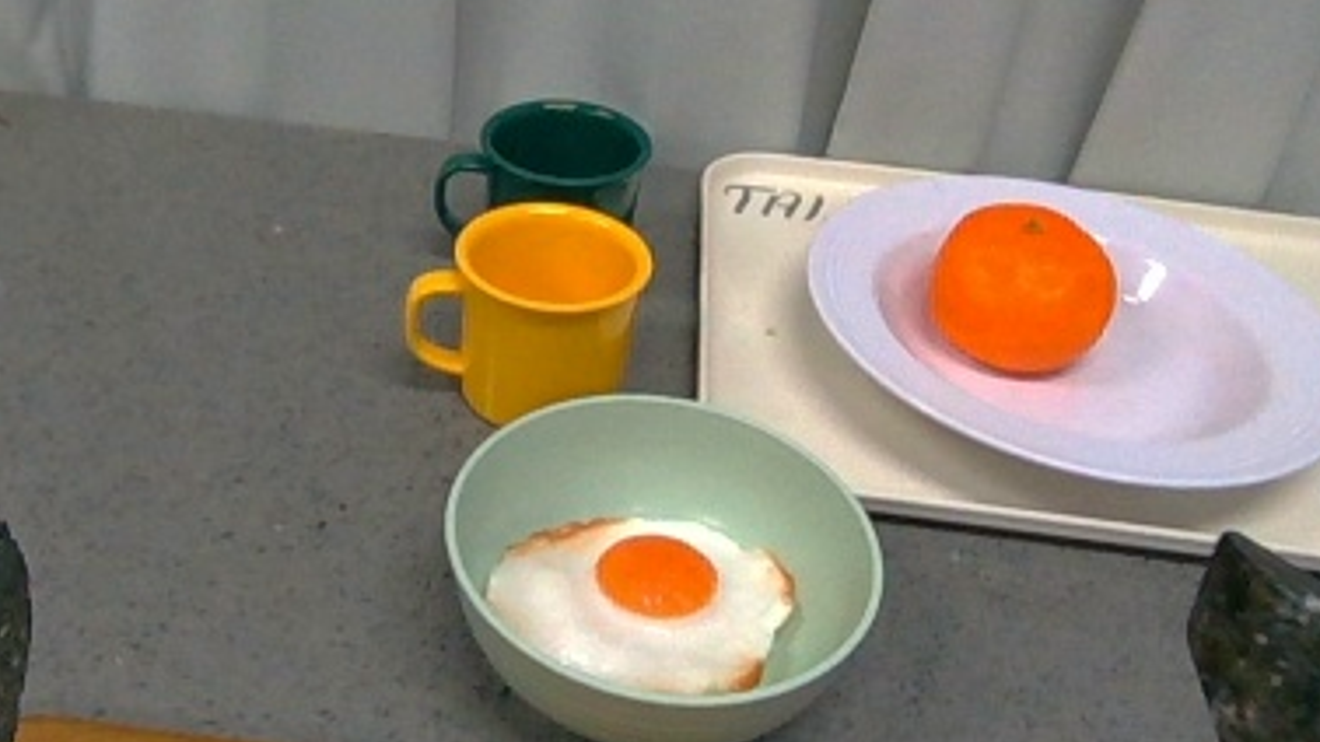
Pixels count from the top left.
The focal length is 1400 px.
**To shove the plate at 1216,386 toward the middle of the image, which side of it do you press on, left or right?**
right

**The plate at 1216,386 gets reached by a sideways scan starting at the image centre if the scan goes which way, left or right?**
right

